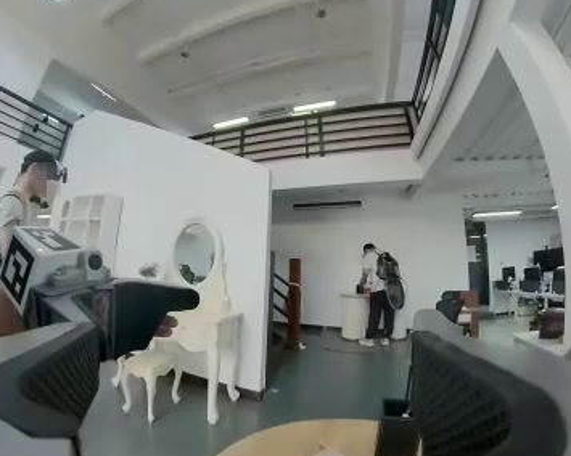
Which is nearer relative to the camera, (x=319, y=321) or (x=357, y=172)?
(x=357, y=172)

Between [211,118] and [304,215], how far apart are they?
5019mm

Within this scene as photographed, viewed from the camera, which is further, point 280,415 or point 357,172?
point 357,172

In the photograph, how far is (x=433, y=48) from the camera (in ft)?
7.316

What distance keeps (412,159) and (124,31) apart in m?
6.543

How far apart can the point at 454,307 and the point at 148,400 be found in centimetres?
385.0

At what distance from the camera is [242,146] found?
4.124m

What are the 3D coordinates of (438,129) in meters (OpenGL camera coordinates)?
(1.652, 1.018, -2.330)

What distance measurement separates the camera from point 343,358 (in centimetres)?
293.1

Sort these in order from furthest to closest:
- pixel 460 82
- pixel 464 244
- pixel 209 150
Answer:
1. pixel 464 244
2. pixel 209 150
3. pixel 460 82

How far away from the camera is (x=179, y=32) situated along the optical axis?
424.4 cm

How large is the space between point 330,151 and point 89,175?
369.9cm

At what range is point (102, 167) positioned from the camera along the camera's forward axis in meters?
2.788

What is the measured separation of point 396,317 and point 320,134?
316.8 centimetres

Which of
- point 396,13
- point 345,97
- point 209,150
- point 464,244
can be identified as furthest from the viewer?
point 345,97

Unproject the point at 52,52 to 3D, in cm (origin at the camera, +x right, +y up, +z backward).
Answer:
(-441.1, 344.8, -274.4)

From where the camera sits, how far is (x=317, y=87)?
242.29 inches

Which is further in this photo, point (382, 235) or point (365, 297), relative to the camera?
point (382, 235)

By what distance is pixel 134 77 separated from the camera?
477.3cm

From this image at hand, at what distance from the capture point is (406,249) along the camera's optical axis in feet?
13.656

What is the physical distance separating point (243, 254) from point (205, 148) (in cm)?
118.5

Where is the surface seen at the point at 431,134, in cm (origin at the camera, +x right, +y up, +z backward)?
(169.6, 104.0, -253.2)

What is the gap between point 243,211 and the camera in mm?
2146
